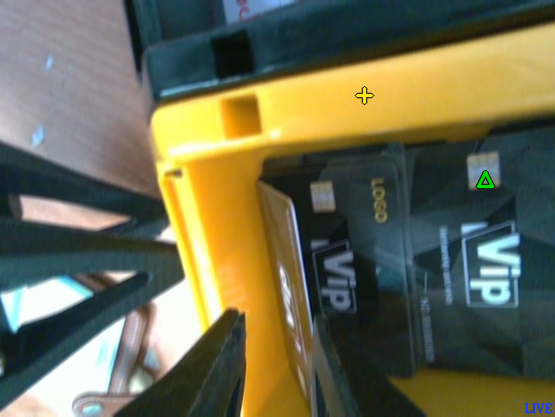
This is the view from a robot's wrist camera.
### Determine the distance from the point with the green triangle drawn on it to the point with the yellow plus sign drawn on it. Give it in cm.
7.5cm

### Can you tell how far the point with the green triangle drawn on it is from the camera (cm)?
10.3cm.

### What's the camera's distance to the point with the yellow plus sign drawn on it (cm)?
That's 4.9cm.

